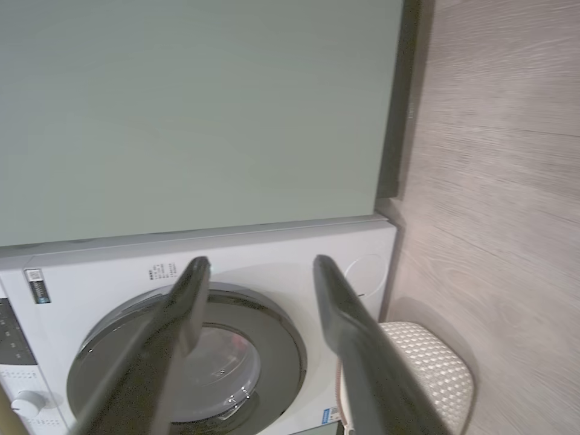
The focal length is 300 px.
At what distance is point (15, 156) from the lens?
403 millimetres

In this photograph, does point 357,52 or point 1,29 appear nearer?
point 1,29

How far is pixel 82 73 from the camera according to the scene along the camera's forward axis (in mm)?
408

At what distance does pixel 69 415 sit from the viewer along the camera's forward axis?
0.548m

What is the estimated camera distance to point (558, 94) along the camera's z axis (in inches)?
16.05

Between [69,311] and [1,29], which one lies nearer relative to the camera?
[1,29]

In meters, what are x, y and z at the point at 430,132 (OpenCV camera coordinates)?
(0.273, -0.164, 0.618)

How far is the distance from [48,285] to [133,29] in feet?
1.414

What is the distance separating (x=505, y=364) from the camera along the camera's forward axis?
19.04 inches

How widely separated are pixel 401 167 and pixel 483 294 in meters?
0.312

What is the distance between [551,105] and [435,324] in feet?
1.396

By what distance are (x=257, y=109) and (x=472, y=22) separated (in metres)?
0.374

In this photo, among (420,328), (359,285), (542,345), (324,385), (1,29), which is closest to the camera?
(1,29)

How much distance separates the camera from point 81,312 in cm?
49.0

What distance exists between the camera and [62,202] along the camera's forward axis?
1.450 feet

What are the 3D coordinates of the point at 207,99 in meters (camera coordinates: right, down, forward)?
(-0.131, -0.187, 0.477)

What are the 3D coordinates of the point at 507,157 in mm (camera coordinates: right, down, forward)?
(326, -89, 477)

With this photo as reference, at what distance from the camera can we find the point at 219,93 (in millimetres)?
481

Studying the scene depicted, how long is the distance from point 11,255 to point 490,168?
80.2 centimetres

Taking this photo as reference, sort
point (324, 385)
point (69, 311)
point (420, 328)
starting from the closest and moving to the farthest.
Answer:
point (69, 311), point (420, 328), point (324, 385)

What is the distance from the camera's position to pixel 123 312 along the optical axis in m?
0.505

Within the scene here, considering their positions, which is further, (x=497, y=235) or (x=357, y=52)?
(x=357, y=52)

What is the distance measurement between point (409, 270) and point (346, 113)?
37.6 centimetres
